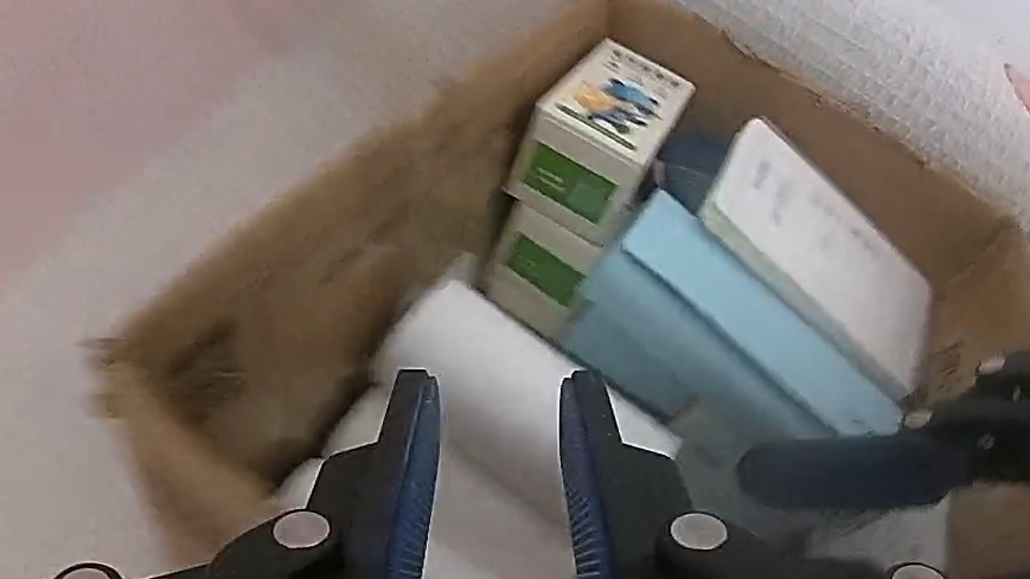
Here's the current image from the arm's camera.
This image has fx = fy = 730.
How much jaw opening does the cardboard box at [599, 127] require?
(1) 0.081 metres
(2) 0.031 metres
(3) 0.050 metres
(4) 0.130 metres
3
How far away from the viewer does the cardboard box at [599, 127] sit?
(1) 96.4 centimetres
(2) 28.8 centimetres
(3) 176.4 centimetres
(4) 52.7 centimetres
2
